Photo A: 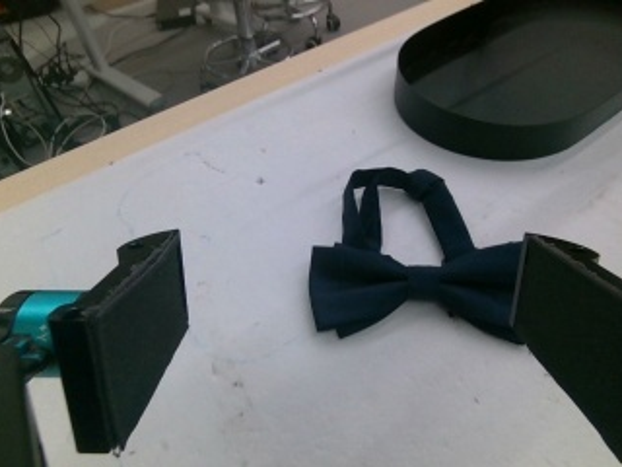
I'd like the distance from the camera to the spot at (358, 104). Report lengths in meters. 0.351m.
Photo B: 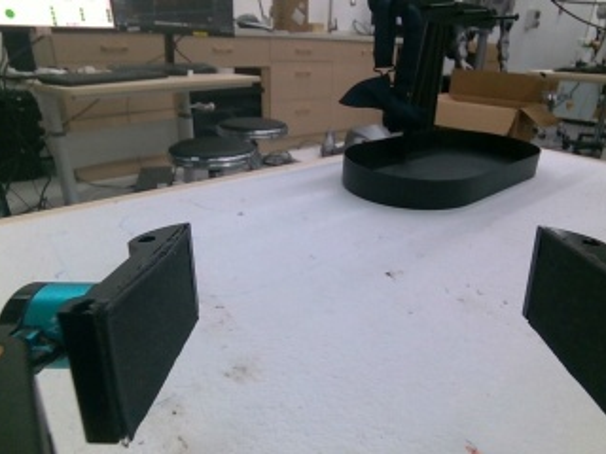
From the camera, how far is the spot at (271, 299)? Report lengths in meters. 0.251m.
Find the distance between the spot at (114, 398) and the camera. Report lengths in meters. 0.066m.
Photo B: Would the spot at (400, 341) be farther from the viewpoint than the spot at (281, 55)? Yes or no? No.
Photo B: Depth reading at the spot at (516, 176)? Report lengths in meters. 0.459m.
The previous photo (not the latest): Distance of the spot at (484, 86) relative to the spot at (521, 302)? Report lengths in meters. 0.307m.
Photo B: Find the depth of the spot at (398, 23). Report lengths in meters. 0.427m.
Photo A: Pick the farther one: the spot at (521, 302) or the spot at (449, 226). The spot at (449, 226).
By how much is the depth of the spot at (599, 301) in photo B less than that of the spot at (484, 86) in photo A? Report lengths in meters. 0.280m.
